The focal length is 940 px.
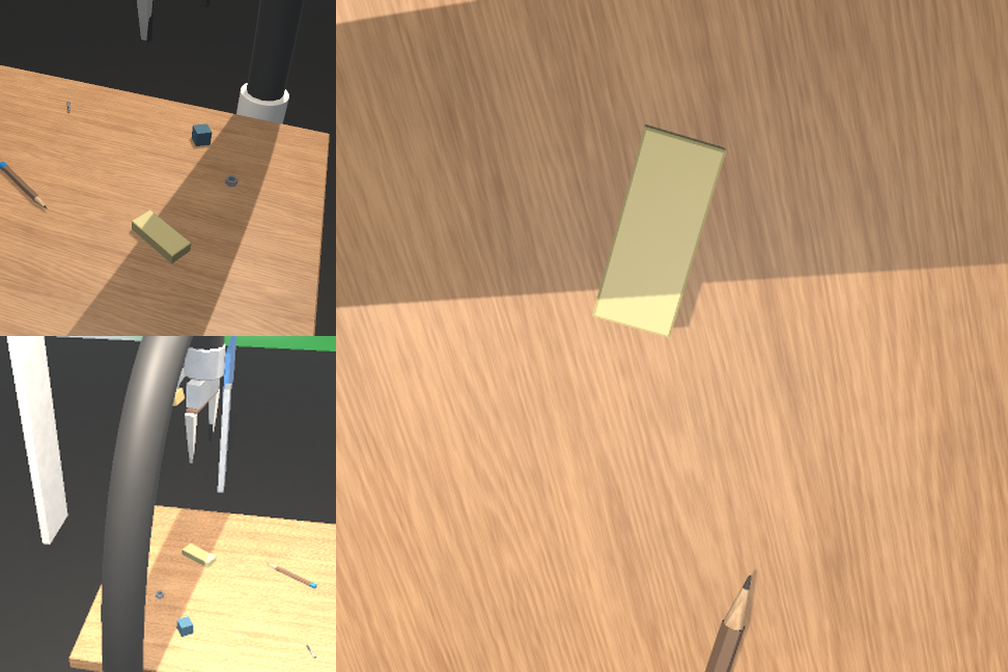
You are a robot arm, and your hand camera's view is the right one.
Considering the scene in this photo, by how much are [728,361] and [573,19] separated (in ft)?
0.484

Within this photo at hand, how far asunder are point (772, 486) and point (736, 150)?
5.66 inches

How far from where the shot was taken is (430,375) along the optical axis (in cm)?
39.0

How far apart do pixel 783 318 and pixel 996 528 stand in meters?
0.135

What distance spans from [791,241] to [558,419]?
0.122 meters

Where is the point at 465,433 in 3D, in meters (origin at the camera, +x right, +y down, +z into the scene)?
(-0.088, 0.041, 0.397)

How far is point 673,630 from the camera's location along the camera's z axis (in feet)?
1.389

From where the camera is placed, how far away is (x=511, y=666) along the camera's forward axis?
1.404 feet

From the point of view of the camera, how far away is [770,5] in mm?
352

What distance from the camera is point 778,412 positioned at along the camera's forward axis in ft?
1.298

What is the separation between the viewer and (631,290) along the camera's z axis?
364mm

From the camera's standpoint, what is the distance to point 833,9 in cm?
35.2

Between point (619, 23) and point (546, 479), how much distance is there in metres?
0.190

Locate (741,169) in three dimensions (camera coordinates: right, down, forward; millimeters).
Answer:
(27, -65, 368)

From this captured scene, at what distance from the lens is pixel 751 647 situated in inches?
16.78

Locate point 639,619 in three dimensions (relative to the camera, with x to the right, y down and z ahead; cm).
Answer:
(-1.5, 12.8, 42.2)

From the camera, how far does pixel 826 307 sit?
0.384 metres
